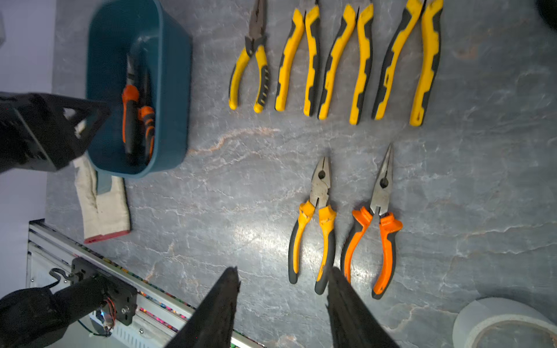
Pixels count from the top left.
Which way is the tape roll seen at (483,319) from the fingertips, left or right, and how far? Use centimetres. 19.5 cm right, more or less.
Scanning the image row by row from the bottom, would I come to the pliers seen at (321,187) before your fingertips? No.
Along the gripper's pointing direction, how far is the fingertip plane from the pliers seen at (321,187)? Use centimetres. About 14.5 cm along the axis.
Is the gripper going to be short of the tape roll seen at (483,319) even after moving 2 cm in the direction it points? yes
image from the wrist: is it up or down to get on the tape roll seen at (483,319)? The answer is down.
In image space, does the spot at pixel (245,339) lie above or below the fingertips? In the image, the spot at pixel (245,339) is below the fingertips.
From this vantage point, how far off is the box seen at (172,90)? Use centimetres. Depth: 28.4 cm.
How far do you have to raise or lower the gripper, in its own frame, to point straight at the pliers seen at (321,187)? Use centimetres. Shift 3.8 cm down.
